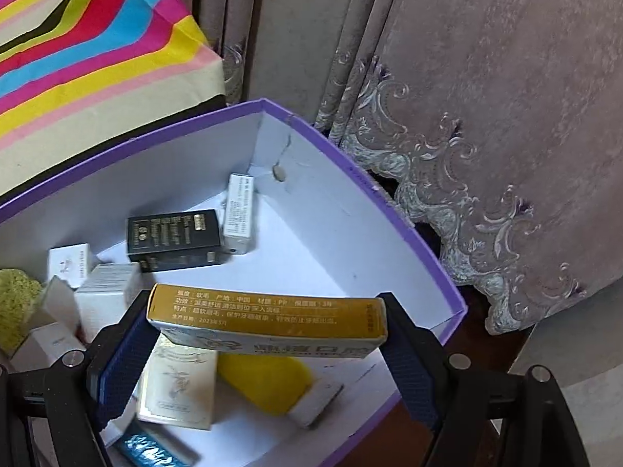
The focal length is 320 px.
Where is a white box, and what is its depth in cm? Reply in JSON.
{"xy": [238, 221], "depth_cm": 28.4}
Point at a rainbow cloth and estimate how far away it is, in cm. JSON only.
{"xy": [59, 50], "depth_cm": 31.4}
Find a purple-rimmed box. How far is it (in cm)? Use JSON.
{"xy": [329, 235], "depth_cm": 28.5}
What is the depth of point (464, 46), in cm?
55.8
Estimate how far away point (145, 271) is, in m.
0.26
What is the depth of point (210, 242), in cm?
26.1
